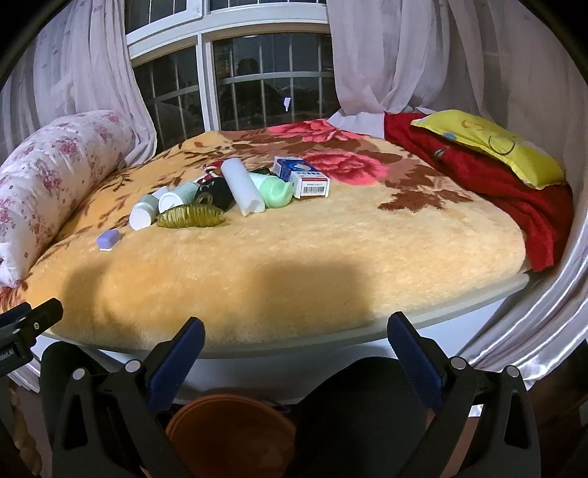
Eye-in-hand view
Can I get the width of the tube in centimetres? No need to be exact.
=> Something like 3 cm.
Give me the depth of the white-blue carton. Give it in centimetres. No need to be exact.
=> Looks like 31 cm.
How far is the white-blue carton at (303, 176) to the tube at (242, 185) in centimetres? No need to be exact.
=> Approximately 9 cm.
